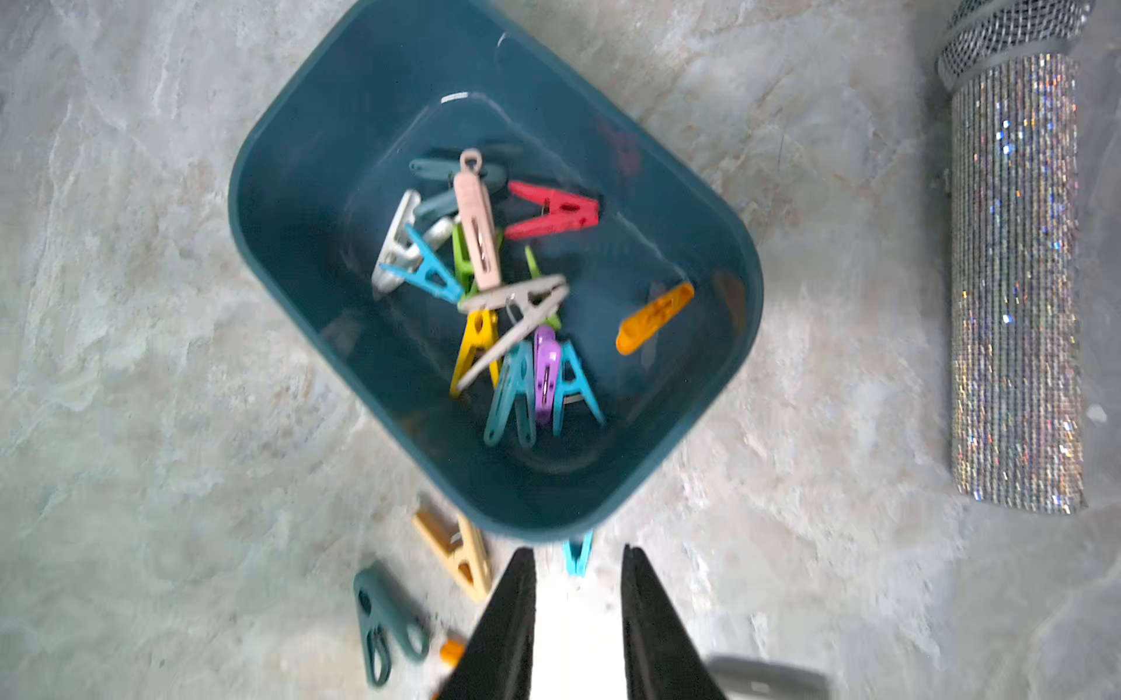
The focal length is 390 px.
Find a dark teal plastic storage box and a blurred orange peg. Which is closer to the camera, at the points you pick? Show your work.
Dark teal plastic storage box: at (365, 120), depth ≈ 24.2 cm
Blurred orange peg: at (655, 318), depth ≈ 21.1 cm
Compare the depths: 21.1 < 24.2
Answer: blurred orange peg
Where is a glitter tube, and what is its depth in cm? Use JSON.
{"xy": [1013, 272], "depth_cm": 17.0}
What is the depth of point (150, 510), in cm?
25.4
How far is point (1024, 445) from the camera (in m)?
0.17
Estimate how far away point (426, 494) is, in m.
0.23
